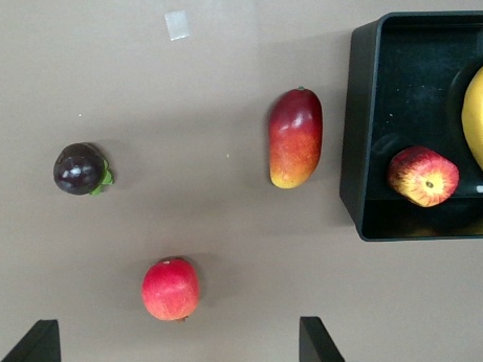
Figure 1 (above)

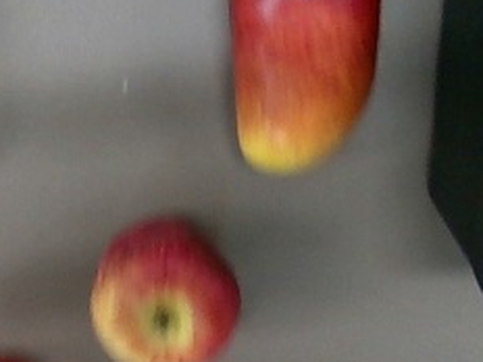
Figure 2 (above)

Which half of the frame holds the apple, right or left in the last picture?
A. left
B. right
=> A.
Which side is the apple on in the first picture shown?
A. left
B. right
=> B.
